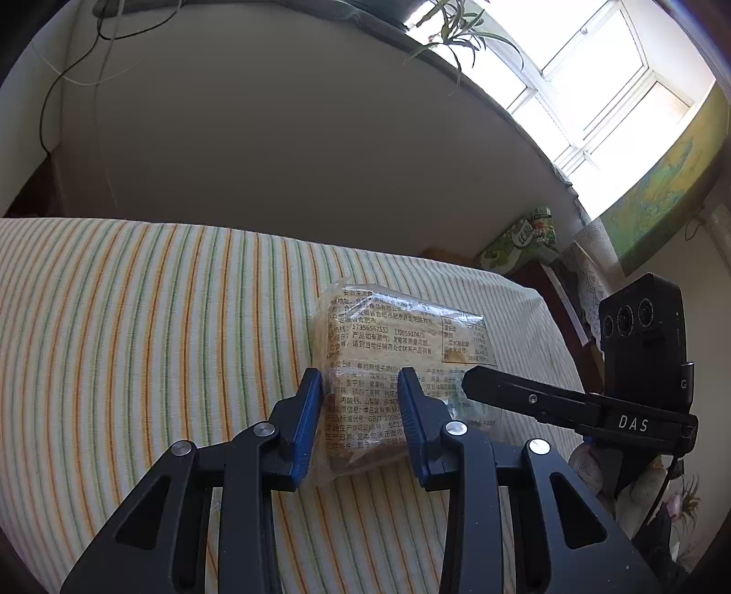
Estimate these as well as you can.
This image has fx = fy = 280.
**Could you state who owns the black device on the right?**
The owner cannot be determined.

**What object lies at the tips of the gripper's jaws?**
A clear-wrapped packet with printed text.

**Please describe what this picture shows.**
The picture shows dark gripper jaws near a clear-wrapped packet with printed text on a striped cloth, with a second black device marked "DAS" on the right and a bright window in the background.

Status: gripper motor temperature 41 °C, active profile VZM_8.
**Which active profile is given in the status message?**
The active profile is VZM_8.

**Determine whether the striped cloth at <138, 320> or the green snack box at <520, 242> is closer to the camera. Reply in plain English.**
The striped cloth, it seems.

